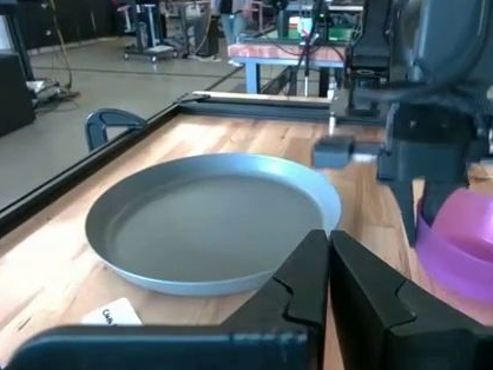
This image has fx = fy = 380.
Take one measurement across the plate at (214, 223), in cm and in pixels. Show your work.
Physical span ≈ 25.0 cm
Edges: (85, 223), (337, 223)
Span in the image = 337 - 85 = 252 px
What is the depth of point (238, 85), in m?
4.02
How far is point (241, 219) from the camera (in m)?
0.42
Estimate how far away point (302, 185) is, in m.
0.48
